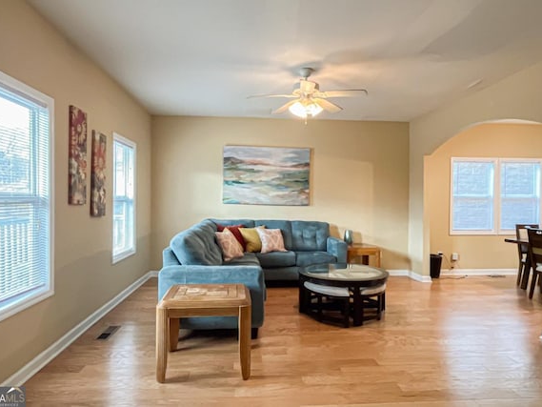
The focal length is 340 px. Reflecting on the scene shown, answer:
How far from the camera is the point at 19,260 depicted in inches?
91.2

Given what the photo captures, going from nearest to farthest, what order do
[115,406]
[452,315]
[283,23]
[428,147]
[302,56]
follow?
1. [115,406]
2. [283,23]
3. [302,56]
4. [452,315]
5. [428,147]

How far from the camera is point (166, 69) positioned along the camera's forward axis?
351cm

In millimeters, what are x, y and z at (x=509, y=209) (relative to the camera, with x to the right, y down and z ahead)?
(4117, 98, 5854)

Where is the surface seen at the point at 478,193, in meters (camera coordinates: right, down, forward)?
(3.59, -0.17, 5.84)

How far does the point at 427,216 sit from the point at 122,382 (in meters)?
4.78

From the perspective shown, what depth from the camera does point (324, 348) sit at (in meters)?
2.90

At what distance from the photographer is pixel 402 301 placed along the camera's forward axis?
4.26 metres

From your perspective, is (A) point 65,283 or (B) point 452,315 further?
(B) point 452,315

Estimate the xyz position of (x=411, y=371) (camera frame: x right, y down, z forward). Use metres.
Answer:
(1.05, 1.25, 2.52)

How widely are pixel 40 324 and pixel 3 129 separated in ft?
4.65

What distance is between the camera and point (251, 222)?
545 centimetres

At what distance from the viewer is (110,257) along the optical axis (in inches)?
151

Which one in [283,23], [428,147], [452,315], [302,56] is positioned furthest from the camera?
[428,147]

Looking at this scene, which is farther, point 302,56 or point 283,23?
point 302,56

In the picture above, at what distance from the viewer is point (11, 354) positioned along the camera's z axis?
219cm

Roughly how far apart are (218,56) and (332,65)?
3.67 ft

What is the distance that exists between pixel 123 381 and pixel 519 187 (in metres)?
6.57

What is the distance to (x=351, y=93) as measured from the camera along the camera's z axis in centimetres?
333

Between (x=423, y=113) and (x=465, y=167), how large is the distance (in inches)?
53.9

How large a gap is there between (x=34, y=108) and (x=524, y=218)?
7092 millimetres

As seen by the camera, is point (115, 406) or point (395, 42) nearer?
point (115, 406)

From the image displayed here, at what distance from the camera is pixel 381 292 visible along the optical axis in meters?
3.60
